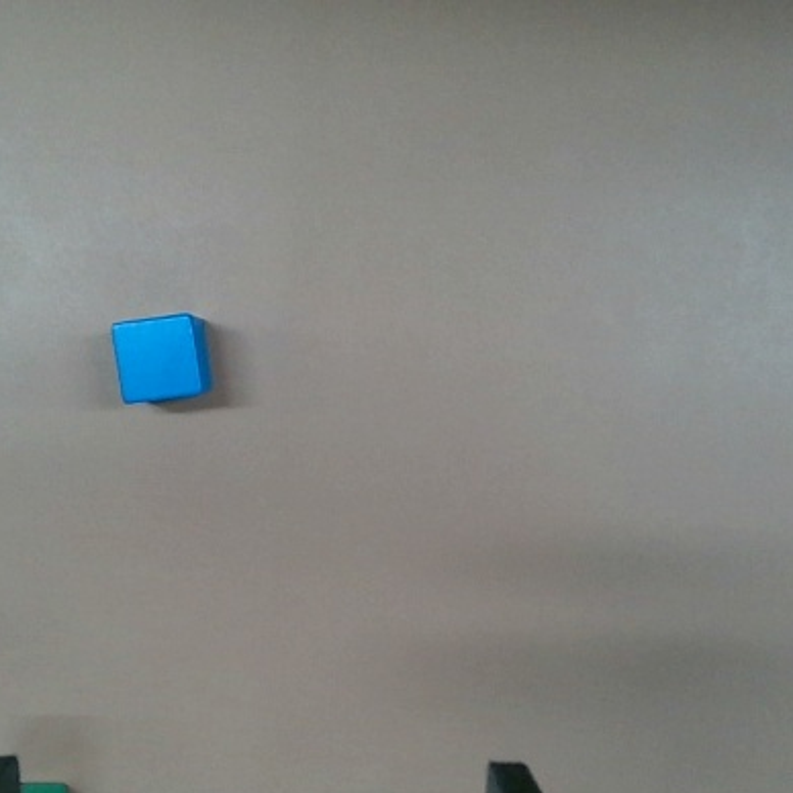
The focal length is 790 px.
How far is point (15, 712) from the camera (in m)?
0.57
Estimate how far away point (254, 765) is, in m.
0.58
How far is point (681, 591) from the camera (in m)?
0.55
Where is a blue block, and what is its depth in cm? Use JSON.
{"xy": [160, 352], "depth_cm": 47.8}
